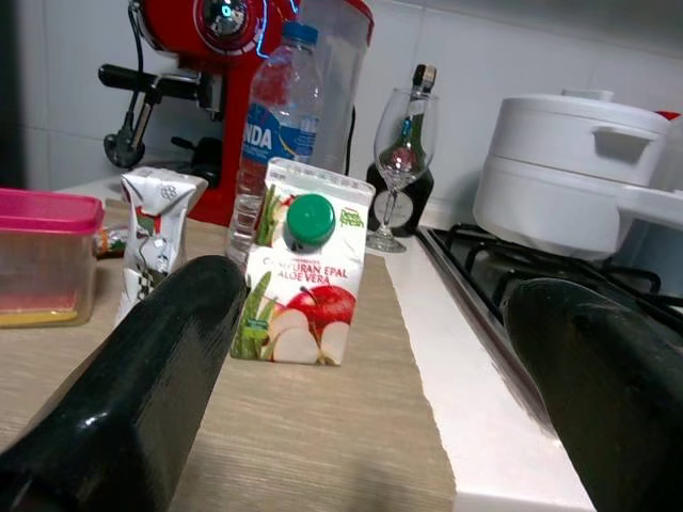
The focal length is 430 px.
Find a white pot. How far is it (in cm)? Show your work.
Pixel: (584, 136)
Edges: (572, 171), (587, 98)
Apparent size = √((587 - 572)² + (171 - 98)²) = 75 px
Physical size ≈ 8.0 cm
Depth = focal length · physical size / apparent size = 430 · 8.0 / 75 = 45.9 cm
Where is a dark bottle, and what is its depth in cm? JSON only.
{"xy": [411, 202], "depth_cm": 62.0}
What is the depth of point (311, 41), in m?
0.358
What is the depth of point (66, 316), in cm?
25.5
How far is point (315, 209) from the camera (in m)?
0.251
